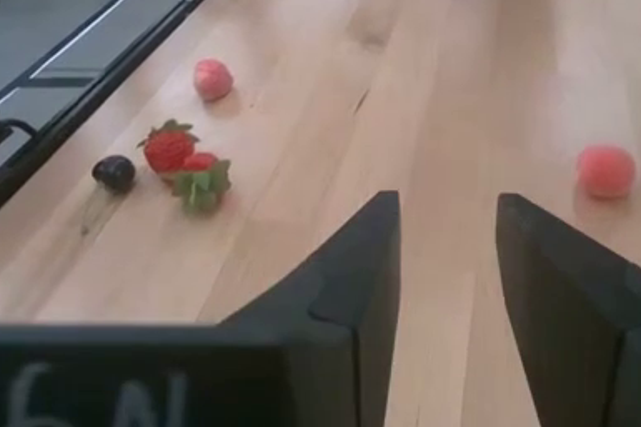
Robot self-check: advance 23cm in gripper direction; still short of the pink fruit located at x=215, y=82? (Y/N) Y.
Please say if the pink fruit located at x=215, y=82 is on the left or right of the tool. Left.
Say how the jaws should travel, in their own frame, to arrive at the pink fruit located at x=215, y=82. Left 15.7cm / down 5.3cm / forward 33.1cm.
